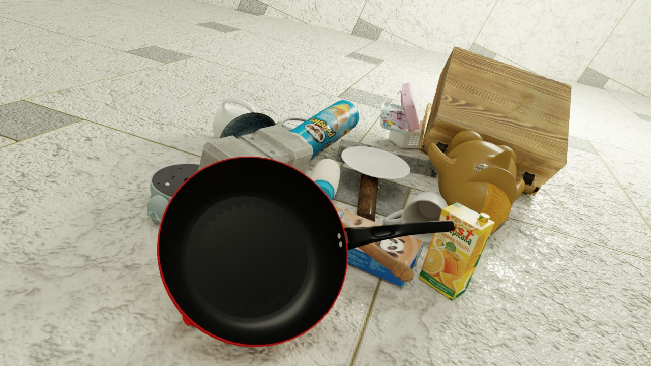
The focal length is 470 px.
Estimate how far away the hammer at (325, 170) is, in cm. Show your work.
Opposite edges: (201, 151), (412, 269)
Physical span parallel to the image plane ≈ 33.4 cm
Span in pixels = √((412 - 201)² + (269 - 151)²) = 242 px
Distance from the camera = focal length · physical span / span in pixels = 470 · 33.4 / 242 = 64.9 cm
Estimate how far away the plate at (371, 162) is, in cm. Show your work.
Opposite edges: (342, 152), (409, 173)
Physical span parallel to the image plane ≈ 13.6 cm
Span in pixels = √((409 - 342)² + (173 - 152)²) = 70 px
Distance from the camera = focal length · physical span / span in pixels = 470 · 13.6 / 70 = 91.3 cm
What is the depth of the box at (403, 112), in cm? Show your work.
Opposite edges: (404, 83), (405, 131)
Physical span parallel to the image plane ≈ 11.8 cm
Span in pixels = √((405 - 404)² + (131 - 83)²) = 48 px
Distance from the camera = focal length · physical span / span in pixels = 470 · 11.8 / 48 = 115.5 cm
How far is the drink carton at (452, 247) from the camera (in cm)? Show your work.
Opposite edges: (471, 209), (438, 291)
Physical span parallel to the image plane ≈ 12.1 cm
Span in pixels = √((471 - 438)² + (291 - 209)²) = 88 px
Distance from the camera = focal length · physical span / span in pixels = 470 · 12.1 / 88 = 64.6 cm
